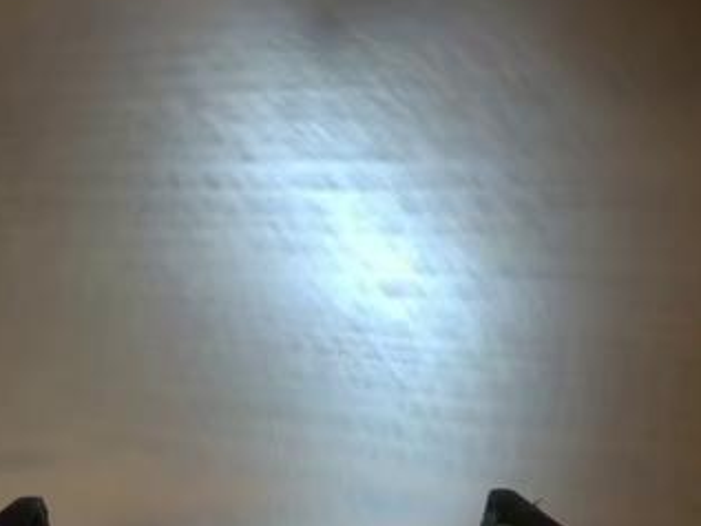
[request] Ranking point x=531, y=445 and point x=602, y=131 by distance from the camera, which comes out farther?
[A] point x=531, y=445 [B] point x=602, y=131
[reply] [A] point x=531, y=445
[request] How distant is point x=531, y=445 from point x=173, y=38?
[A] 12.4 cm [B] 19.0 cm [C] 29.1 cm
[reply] [A] 12.4 cm
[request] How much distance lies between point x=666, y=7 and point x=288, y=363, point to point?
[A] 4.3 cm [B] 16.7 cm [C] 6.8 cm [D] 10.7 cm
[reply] [D] 10.7 cm
